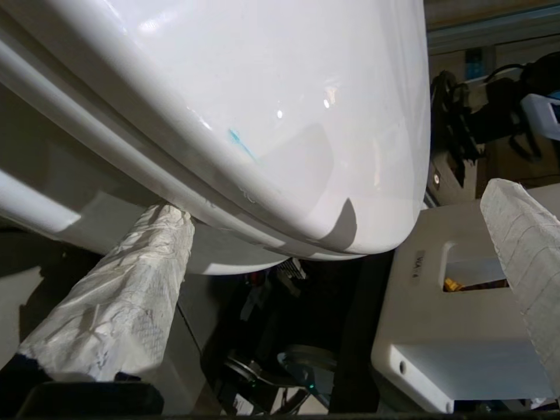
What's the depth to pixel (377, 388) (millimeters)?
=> I'd estimate 328 mm.
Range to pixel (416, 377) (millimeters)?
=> Roughly 341 mm from the viewpoint.
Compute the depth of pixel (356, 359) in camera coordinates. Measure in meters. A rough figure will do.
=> 0.36 m from the camera.
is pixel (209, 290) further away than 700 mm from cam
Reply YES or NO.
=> NO.
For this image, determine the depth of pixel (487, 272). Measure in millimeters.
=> I'd say 364 mm.
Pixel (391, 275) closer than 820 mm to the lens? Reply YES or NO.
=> YES.
